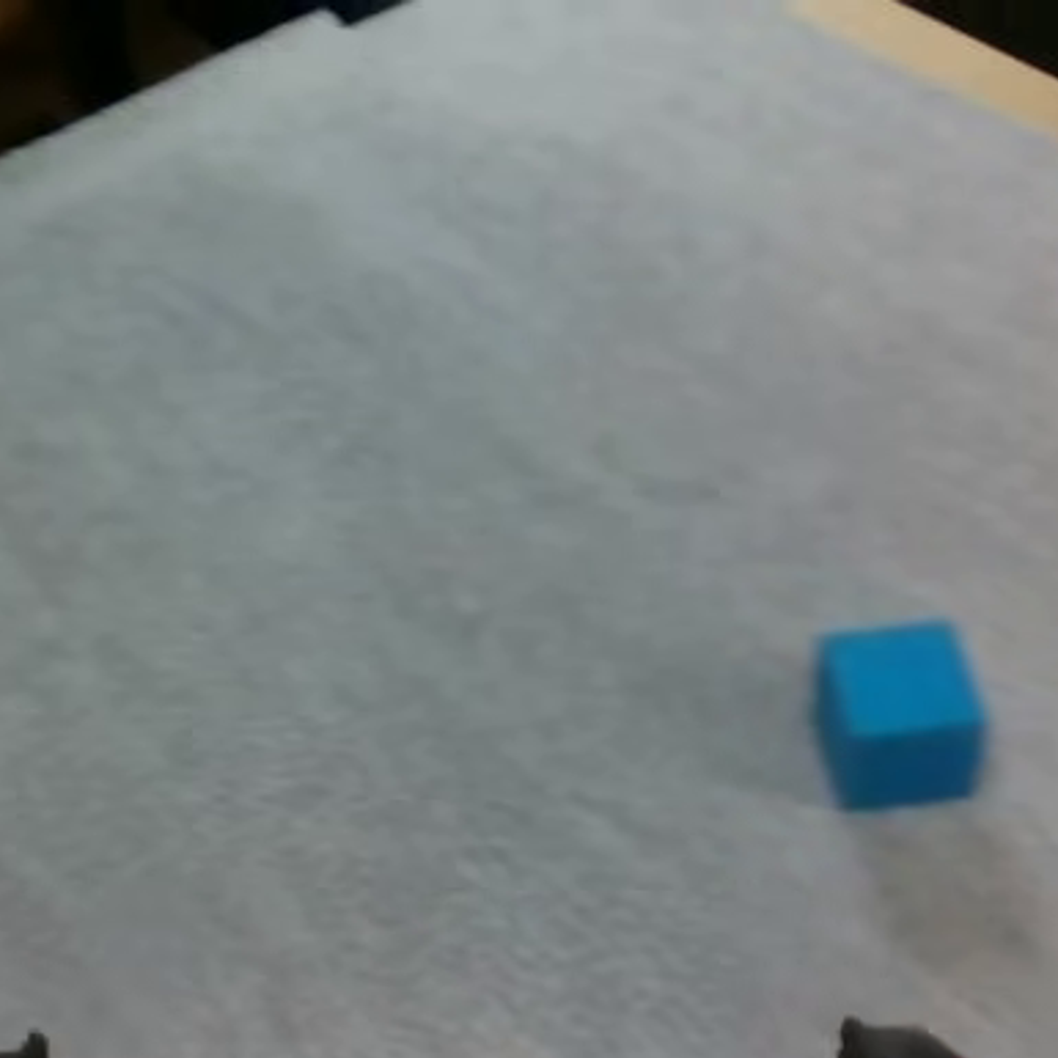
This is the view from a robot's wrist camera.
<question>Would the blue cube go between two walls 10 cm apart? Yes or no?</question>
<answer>yes</answer>
